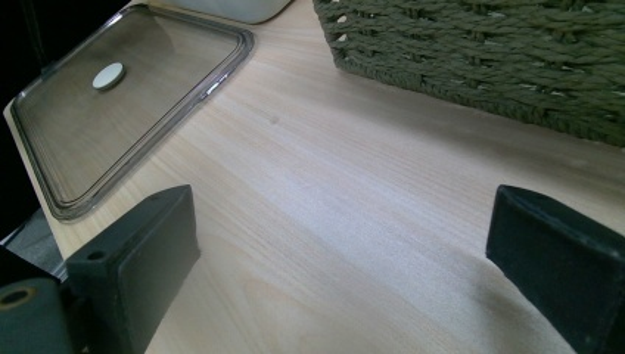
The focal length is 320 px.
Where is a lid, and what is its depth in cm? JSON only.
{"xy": [98, 109], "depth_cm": 30.2}
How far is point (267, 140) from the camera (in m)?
0.194
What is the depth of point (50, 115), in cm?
33.4
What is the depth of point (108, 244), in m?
0.063
